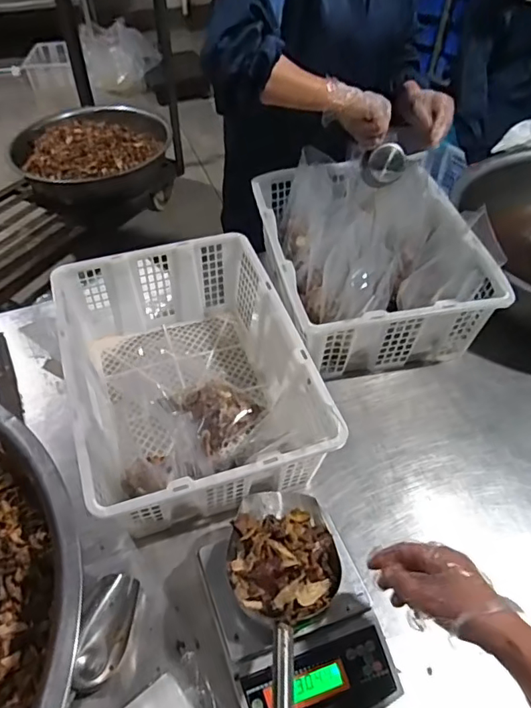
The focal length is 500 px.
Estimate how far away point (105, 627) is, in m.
0.654
